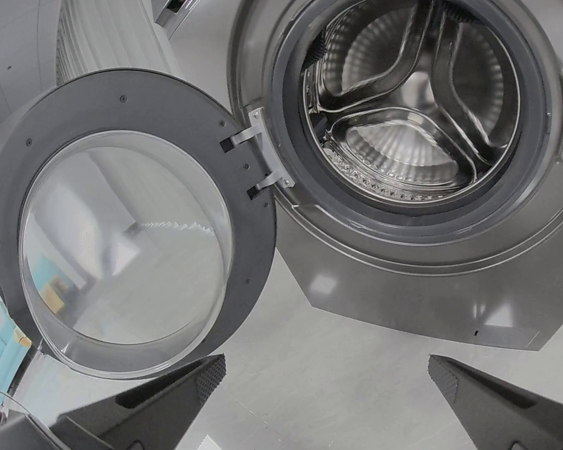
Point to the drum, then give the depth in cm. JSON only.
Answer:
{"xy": [413, 94], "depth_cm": 35.7}

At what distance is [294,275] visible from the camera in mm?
532

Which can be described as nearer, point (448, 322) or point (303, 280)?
point (448, 322)

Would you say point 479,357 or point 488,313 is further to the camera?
point 479,357

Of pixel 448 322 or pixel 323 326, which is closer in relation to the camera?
pixel 448 322

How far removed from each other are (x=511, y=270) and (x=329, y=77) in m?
0.511

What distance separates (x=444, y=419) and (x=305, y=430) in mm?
300

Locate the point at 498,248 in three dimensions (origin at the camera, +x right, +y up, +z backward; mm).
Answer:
(269, -23, -189)

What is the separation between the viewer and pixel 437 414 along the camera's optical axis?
25.8cm

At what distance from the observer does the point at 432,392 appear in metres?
0.299

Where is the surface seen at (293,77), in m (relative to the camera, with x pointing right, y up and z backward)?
(0.009, 0.187, -0.251)

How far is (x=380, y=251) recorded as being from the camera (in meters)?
0.308

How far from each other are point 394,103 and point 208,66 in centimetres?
36.0

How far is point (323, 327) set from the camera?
0.574 m

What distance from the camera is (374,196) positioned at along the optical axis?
13.27 inches

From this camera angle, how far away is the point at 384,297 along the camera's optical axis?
379mm

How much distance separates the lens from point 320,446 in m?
0.315

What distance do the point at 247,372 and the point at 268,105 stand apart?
0.655 metres
